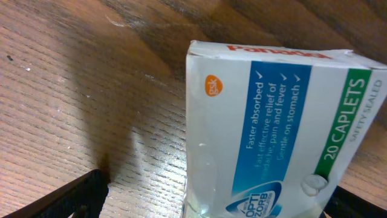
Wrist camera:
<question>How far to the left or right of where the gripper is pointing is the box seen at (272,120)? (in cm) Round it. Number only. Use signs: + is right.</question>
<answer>2</answer>
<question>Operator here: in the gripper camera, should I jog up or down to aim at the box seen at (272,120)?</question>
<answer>up</answer>
